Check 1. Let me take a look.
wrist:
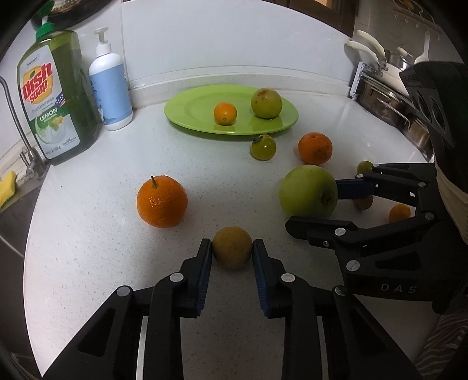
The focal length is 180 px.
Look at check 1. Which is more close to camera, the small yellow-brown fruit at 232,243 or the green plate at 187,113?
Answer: the small yellow-brown fruit
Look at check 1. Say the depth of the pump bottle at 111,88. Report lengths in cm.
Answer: 18.7 centimetres
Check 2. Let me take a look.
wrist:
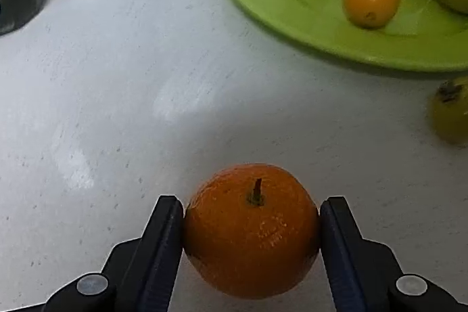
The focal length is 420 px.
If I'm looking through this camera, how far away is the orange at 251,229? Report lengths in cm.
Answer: 9.9 centimetres
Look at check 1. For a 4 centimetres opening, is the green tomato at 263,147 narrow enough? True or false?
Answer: true
